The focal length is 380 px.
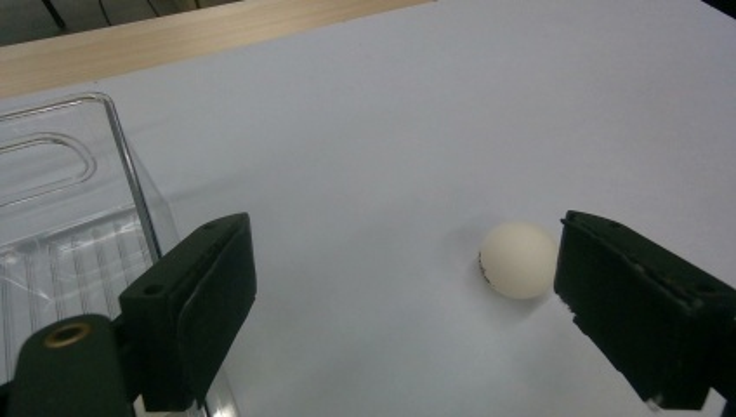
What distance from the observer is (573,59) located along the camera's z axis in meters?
0.339

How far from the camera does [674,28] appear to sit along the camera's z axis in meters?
0.390

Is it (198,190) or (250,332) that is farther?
(198,190)

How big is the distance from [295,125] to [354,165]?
52 millimetres

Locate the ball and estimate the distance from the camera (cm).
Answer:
[519, 259], 17.9 cm

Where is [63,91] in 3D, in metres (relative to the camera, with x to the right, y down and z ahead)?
(-0.209, -0.080, 0.256)

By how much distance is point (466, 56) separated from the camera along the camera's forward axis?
324 mm

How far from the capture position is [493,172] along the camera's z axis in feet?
0.833

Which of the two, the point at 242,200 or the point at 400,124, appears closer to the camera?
the point at 242,200

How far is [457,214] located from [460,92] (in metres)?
0.116

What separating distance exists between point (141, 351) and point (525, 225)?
0.565 ft

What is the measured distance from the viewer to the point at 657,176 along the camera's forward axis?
26.7 centimetres

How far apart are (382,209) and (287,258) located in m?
0.064

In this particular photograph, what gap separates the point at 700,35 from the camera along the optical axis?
0.385 meters

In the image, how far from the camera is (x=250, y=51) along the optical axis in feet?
0.977

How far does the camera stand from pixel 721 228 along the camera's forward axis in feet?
0.807

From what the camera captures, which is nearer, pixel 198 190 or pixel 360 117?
pixel 198 190

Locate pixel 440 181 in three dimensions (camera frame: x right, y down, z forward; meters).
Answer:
(0.046, -0.018, 0.245)
